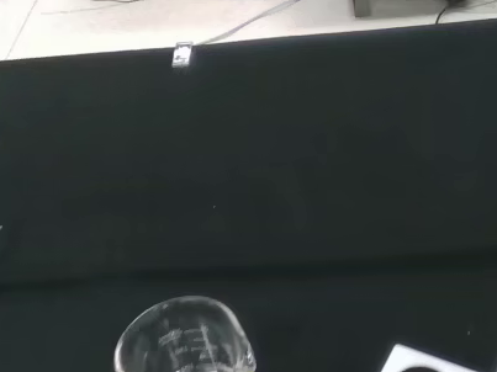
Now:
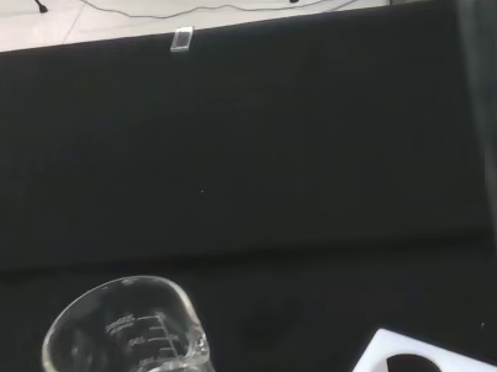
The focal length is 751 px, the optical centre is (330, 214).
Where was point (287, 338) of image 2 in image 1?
[301, 344]
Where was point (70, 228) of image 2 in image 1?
[94, 240]
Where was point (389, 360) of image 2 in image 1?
[403, 371]
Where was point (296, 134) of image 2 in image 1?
[296, 155]
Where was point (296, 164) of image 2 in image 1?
[298, 183]
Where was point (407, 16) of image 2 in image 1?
[391, 42]
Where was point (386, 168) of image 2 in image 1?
[379, 189]
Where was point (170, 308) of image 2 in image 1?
[217, 324]
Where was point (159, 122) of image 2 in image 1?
[167, 138]
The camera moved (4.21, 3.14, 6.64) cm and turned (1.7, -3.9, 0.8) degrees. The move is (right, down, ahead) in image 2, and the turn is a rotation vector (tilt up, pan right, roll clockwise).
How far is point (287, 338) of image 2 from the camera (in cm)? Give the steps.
Match in image 1: (301, 344)
Lens distortion: small
Without the rotation = (301, 344) rotated by (-1.7, 3.9, -0.8) degrees = (354, 367)
Shift in x = 354 - 287 = 67 px
Pixels from centre = 354 - 330 = 24 px
Depth = (focal length * move right - pixels from centre * move ahead) / shift = (751 * 4.21 - 24 * 6.64) / 67 = (3161.71 - 159.36) / 67 = 3002.35 / 67 = 44.8 cm
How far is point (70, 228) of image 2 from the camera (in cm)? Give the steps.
Match in image 1: (94, 240)
Lens distortion: small
Without the rotation = (94, 240) rotated by (-1.7, 3.9, -0.8) degrees = (149, 265)
Shift in x = 149 - 70 = 79 px
Pixels from centre = 149 - 330 = -181 px
Depth = (focal length * move right - pixels from centre * move ahead) / shift = (751 * 4.21 - (-181) * 6.64) / 79 = (3161.71 - (-1201.84)) / 79 = 4363.55 / 79 = 55.2 cm
